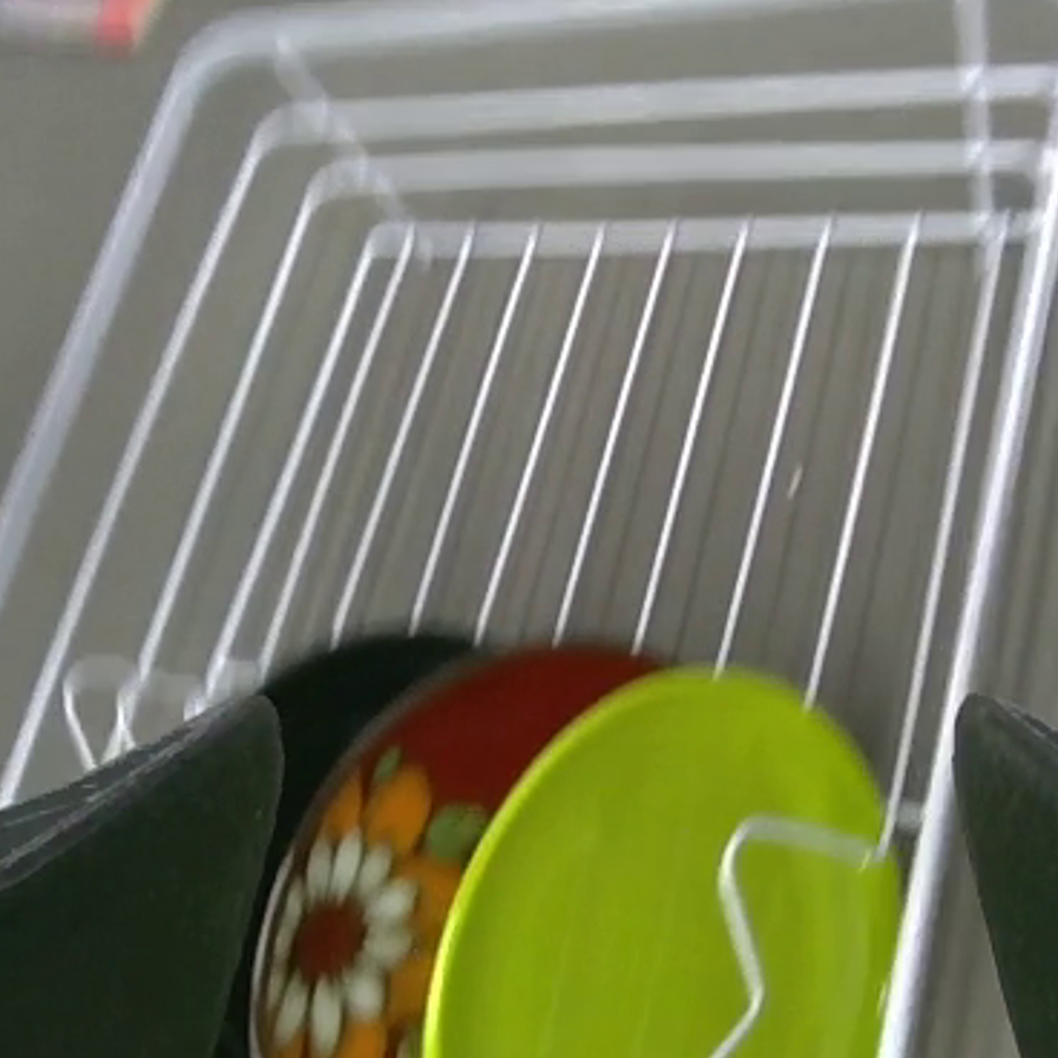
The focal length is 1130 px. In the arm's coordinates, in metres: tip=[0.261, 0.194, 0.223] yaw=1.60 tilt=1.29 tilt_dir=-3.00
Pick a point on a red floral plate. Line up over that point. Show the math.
Red floral plate: at (366, 886)
Spot straight below the gripper: (865, 876)
Error right in the picture ~ -0.100 m
Error up in the picture ~ -0.007 m
Picture right, in the arm's axes = (cos(yaw), sin(yaw)) = (cos(1.60), sin(1.60)) = (-0.029, 1.000)
Picture up, in the arm's axes = (-sin(yaw), cos(yaw)) = (-1.000, -0.029)
Move = error right * picture right + error up * picture up = -0.100 * (-0.029, 1.000) + (-0.007) * (-1.000, -0.029) = (0.010, -0.100) m
Target = tip + move = (0.261, 0.194) + (0.010, -0.100) = (0.271, 0.094) m
Length of the move = sqrt(0.010**2 + (-0.100)**2) = 0.100 m
Lined up to begin with (within 0.02 m)? 0.100 >= 0.02, so no
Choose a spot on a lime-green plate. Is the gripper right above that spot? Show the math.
Lime-green plate: at (590, 987)
Spot straight below the gripper: (865, 876)
Error right in the picture ~ -0.049 m
Error up in the picture ~ -0.029 m
Picture right, in the arm's axes = (cos(yaw), sin(yaw)) = (cos(1.60), sin(1.60)) = (-0.029, 1.000)
Picture up, in the arm's axes = (-sin(yaw), cos(yaw)) = (-1.000, -0.029)
Move = error right * picture right + error up * picture up = -0.049 * (-0.029, 1.000) + (-0.029) * (-1.000, -0.029) = (0.030, -0.048) m
Target = tip + move = (0.261, 0.194) + (0.030, -0.048) = (0.291, 0.146) m
Length of the move = sqrt(0.030**2 + (-0.048)**2) = 0.057 m
Lined up (within 0.02 m)? 0.057 >= 0.02, so no
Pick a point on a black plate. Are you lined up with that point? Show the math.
Black plate: at (329, 694)
Spot straight below the gripper: (865, 876)
Error right in the picture ~ -0.123 m
Error up in the picture ~ 0.044 m
Picture right, in the arm's axes = (cos(yaw), sin(yaw)) = (cos(1.60), sin(1.60)) = (-0.029, 1.000)
Picture up, in the arm's axes = (-sin(yaw), cos(yaw)) = (-1.000, -0.029)
Move = error right * picture right + error up * picture up = -0.123 * (-0.029, 1.000) + 0.044 * (-1.000, -0.029) = (-0.040, -0.124) m
Target = tip + move = (0.261, 0.194) + (-0.040, -0.124) = (0.221, 0.070) m
Length of the move = sqrt((-0.040)**2 + (-0.124)**2) = 0.130 m
Lined up (within 0.02 m)? 0.130 >= 0.02, so no
